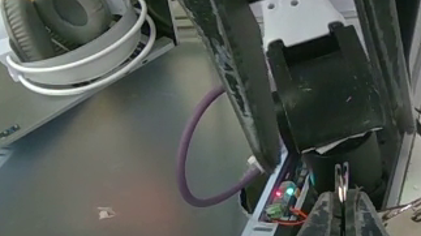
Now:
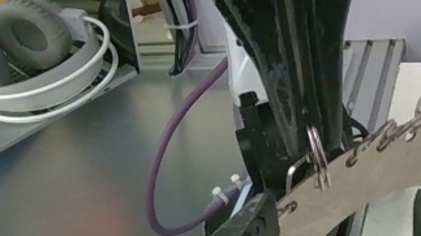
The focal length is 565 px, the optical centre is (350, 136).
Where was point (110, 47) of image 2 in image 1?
[147, 20]
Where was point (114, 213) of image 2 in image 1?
[151, 182]
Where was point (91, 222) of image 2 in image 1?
[130, 191]
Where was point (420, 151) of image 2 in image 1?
moved
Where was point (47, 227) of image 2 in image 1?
[88, 196]
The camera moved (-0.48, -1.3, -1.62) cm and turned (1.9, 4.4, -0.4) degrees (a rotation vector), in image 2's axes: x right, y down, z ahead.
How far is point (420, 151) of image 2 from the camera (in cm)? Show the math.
In image 1: it moved, so can't triangulate
Depth by eye ≈ 18.5 cm
